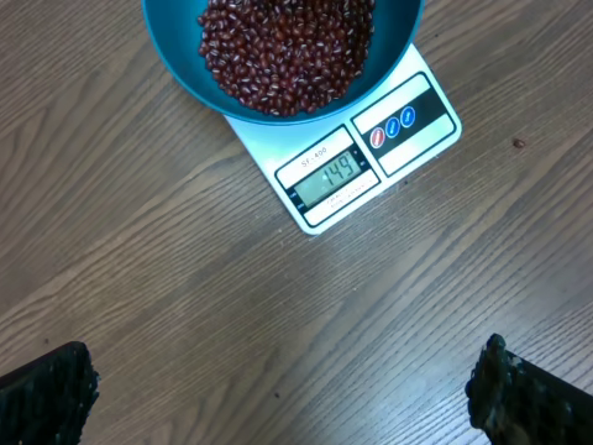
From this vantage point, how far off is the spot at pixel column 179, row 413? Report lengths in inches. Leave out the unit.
13.8
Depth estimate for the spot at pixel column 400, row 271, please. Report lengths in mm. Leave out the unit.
342
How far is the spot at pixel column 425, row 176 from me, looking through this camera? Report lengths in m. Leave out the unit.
0.338
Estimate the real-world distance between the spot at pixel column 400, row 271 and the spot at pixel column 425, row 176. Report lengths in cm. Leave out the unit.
8.3
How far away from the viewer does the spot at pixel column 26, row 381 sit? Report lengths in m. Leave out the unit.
0.072
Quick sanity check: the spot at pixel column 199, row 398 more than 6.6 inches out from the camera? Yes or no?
yes
